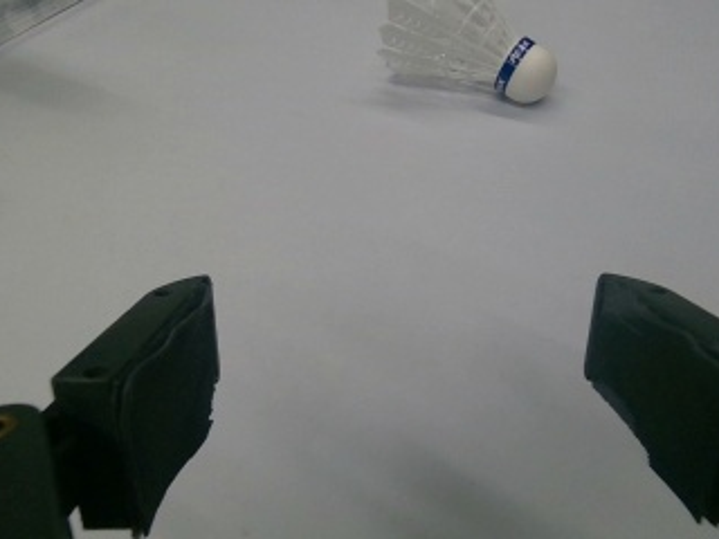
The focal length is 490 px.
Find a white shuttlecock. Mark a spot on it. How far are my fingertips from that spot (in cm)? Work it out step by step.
Where the fingertips would meet: at (399, 297), depth: about 11.2 cm
White shuttlecock: at (450, 39), depth: about 22.3 cm
Ahead = object depth - fingertip depth = 22.3 - 11.2 = 11.1 cm
Right of the fingertips: about 3.2 cm
Down from the fingertips: about -11.2 cm
Distance = sqrt(ahead^2 + right^2 + down^2) = sqrt(11.1^2 + 3.2^2 + (-11.2)^2) = 16.1 cm
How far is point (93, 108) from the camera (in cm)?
27.2
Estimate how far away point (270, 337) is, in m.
0.166
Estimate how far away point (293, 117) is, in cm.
24.7
